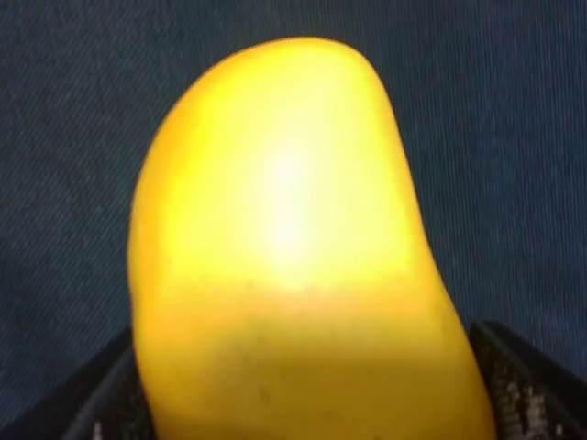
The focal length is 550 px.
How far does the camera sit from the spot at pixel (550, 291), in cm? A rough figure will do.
Its depth is about 20 cm.
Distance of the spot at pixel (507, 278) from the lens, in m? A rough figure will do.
0.20 m or so.
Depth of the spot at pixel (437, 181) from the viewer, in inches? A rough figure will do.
The spot at pixel (437, 181) sits about 8 in away.
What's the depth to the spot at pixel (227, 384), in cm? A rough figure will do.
8 cm.
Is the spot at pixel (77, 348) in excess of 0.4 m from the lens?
nope
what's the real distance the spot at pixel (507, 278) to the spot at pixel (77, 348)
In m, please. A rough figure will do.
Approximately 0.16 m.
